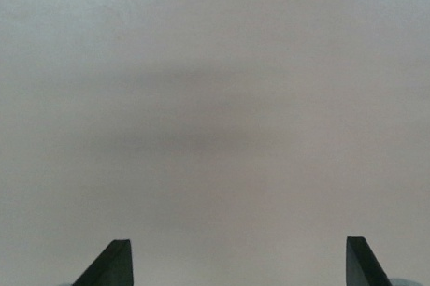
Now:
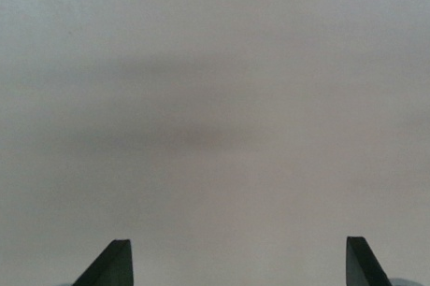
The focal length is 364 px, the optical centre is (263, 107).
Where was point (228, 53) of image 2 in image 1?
[267, 58]
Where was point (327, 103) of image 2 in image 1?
[363, 107]
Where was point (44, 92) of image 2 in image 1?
[93, 93]
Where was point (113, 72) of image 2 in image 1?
[157, 75]
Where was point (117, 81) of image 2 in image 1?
[160, 84]
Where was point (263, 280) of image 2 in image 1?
[295, 282]
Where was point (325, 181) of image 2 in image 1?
[360, 185]
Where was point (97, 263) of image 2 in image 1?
on the gripper
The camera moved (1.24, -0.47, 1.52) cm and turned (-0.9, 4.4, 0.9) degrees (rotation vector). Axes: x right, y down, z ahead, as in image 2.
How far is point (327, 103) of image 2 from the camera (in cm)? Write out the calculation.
Same point in image 1: (363, 107)
Lens distortion: small
Corrected for the turn = (363, 107) rotated by (0.9, -4.4, -0.9) degrees = (333, 100)
Disparity in x = 333 − 327 = 6 px, too small to triangulate
Depth ≈ 51.9 cm
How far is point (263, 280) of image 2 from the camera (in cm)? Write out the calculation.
Same point in image 1: (295, 282)
Lens distortion: small
Corrected for the turn = (295, 282) rotated by (0.9, -4.4, -0.9) degrees = (269, 274)
Disparity in x = 269 − 263 = 6 px, too small to triangulate
Depth ≈ 61.1 cm
